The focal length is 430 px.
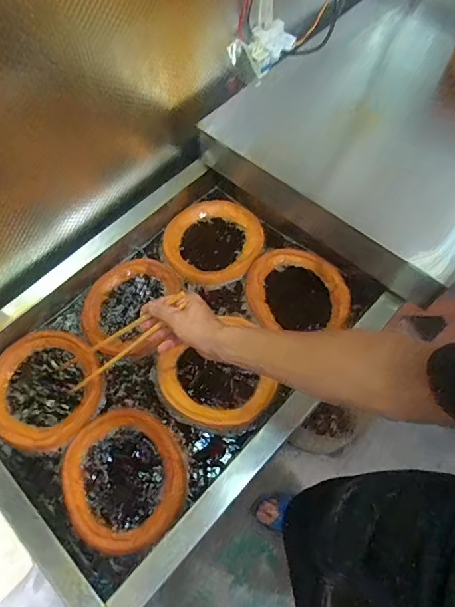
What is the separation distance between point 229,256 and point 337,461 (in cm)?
84.7

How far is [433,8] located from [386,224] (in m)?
0.816

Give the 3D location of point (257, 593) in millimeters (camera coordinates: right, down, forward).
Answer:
(88, 875, 1342)

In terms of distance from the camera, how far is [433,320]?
57.82 inches

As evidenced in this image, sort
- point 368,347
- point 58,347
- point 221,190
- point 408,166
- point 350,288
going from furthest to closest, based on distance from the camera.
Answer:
point 408,166
point 221,190
point 350,288
point 58,347
point 368,347

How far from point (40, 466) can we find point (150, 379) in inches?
10.01

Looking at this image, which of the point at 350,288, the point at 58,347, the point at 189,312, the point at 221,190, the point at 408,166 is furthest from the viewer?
the point at 408,166

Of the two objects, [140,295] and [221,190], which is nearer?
[140,295]

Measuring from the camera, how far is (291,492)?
4.802 ft

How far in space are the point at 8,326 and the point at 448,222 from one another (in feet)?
4.502

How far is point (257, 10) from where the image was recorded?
37.07 inches

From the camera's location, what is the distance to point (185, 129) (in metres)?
1.007

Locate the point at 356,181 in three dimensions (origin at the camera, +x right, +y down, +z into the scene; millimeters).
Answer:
(407, -387, 1377)

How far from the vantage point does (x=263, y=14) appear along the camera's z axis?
95.6cm

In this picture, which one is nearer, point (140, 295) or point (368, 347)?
point (368, 347)

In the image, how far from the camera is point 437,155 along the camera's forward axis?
124.7 cm

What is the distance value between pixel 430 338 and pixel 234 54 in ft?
3.598

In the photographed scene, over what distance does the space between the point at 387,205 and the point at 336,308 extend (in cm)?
62.0

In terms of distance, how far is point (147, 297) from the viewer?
38.06 inches

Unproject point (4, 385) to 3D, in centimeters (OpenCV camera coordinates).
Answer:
(-45.2, 16.5, 84.9)

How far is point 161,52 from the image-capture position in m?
0.820

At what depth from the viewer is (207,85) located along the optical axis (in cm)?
96.7

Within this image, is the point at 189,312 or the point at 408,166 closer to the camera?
the point at 189,312
